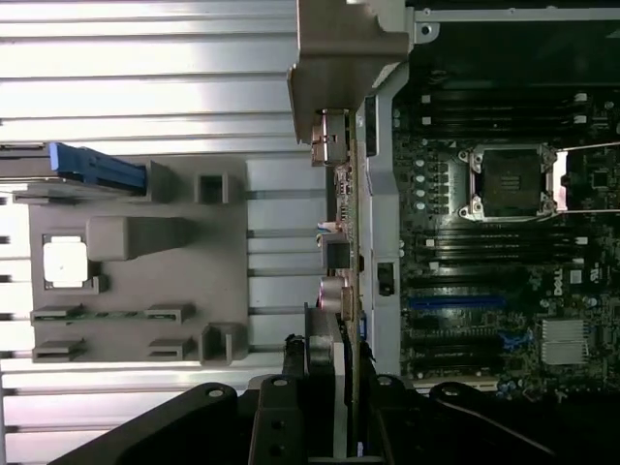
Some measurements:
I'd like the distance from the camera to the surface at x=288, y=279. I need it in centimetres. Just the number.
39.2
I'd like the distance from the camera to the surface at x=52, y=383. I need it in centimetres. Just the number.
39.6
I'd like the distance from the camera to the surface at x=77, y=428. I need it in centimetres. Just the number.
39.8
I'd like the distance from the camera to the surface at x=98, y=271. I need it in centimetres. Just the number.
38.0
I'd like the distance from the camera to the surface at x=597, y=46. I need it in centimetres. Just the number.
26.7
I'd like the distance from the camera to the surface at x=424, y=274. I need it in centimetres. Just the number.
37.4
